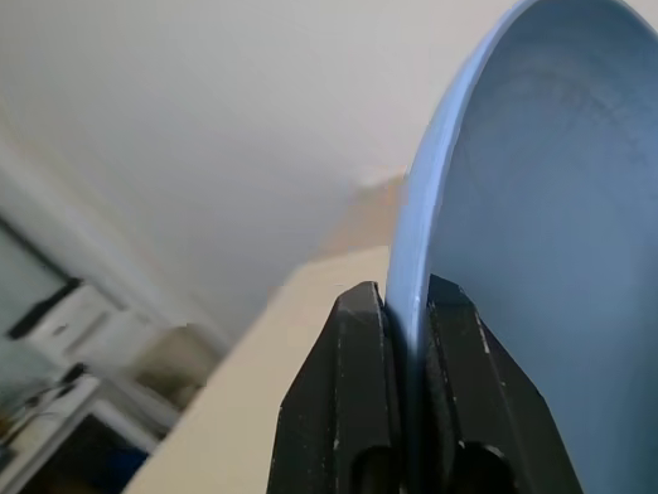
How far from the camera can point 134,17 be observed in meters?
0.841

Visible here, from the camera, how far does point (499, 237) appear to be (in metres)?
0.130

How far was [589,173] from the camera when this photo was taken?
16.1 cm

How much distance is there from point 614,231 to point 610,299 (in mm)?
24

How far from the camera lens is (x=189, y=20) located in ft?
2.625

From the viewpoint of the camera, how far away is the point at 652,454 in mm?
157

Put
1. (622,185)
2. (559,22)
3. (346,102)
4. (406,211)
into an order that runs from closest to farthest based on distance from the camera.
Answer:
(406,211), (559,22), (622,185), (346,102)

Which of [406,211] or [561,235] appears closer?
[406,211]

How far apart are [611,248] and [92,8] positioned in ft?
3.119

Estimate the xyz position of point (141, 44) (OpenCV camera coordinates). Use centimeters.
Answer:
(-32.2, -34.9, 87.3)

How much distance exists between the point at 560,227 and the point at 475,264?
0.160 feet

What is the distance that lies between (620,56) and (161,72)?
876 mm

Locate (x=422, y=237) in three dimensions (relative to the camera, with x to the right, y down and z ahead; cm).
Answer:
(1.5, -0.1, 7.7)

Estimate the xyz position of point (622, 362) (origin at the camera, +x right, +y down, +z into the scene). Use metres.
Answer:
(0.101, 0.040, 0.166)

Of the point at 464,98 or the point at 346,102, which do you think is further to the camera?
the point at 346,102

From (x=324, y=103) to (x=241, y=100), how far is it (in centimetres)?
15.8

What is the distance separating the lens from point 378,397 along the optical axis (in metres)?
0.062

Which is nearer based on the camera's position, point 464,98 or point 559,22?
point 464,98

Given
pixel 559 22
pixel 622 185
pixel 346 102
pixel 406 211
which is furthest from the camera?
pixel 346 102

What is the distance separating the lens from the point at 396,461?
5.9 cm

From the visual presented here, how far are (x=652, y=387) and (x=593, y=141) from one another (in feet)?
0.291

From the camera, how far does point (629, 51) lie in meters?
0.148

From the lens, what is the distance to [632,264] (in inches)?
6.96
